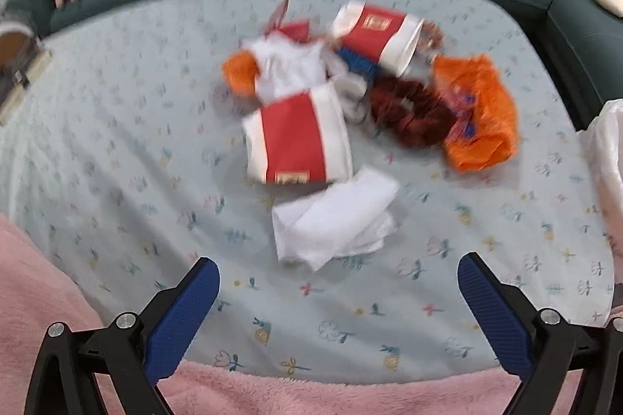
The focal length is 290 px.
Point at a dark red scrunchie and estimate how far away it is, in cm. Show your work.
Position in the image: (405, 107)
Edge pixels: (373, 84), (445, 138)
Span in pixels = sqrt((445 - 373)^2 + (138 - 84)^2) = 90 px
Real span: about 8.7 cm
Distance from the camera = focal length * real span / span in pixels = 290 * 8.7 / 90 = 28.0 cm
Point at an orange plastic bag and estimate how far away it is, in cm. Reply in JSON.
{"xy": [482, 139], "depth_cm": 25.6}
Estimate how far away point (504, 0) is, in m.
0.749
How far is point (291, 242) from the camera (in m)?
0.203
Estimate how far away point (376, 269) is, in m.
0.221
